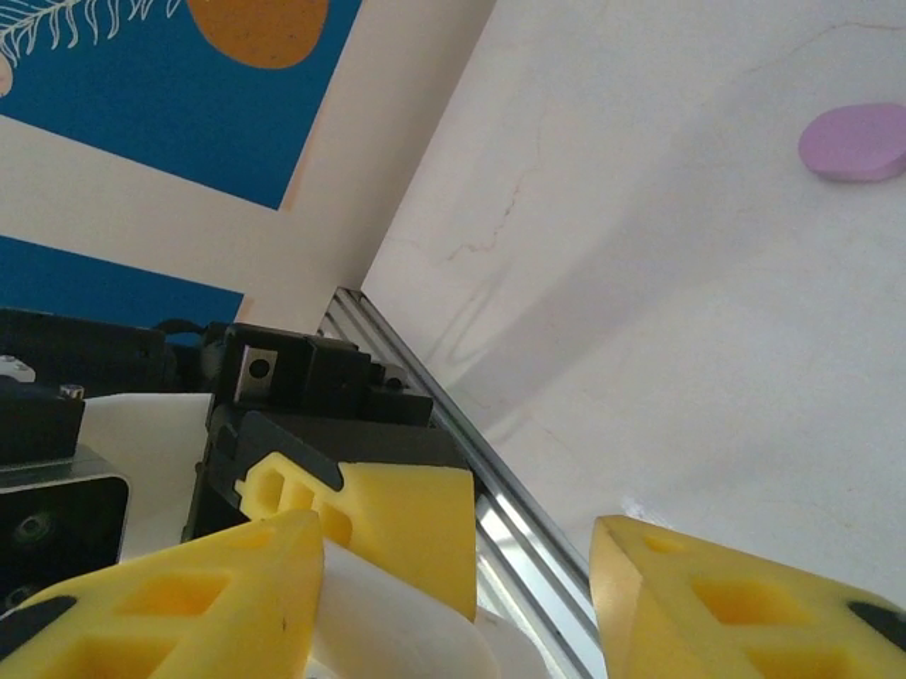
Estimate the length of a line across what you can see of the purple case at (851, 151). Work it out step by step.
Physical size ≈ 4.5 cm
Endpoints: (851, 105), (851, 181)
Apparent size = 181 - 105 = 76 px
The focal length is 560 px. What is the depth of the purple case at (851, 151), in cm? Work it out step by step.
Distance = focal length × physical size / apparent size = 560 × 4.5 / 76 = 33.2 cm
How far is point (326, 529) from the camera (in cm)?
11.9
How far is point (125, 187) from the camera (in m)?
0.617
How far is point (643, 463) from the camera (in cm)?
41.2
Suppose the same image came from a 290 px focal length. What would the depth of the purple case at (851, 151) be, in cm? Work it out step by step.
Distance = focal length × physical size / apparent size = 290 × 4.5 / 76 = 17.2 cm
